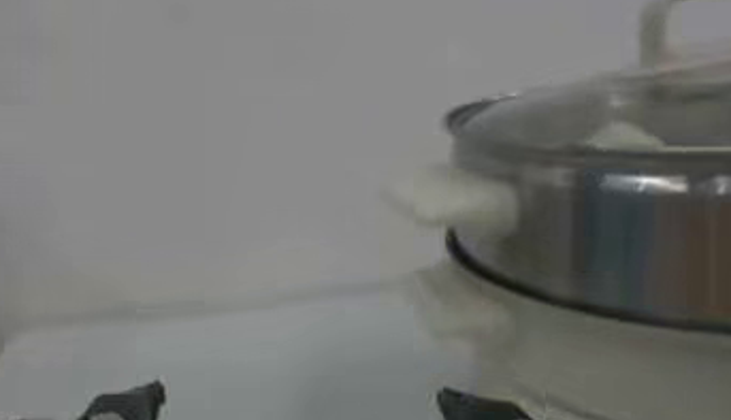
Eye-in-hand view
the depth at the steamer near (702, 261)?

28.6 centimetres

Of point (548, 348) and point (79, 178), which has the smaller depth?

point (548, 348)

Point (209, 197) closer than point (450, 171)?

no

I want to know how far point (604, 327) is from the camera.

30.7 centimetres

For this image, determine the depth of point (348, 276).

74.4 centimetres

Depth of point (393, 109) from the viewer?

71.5 centimetres

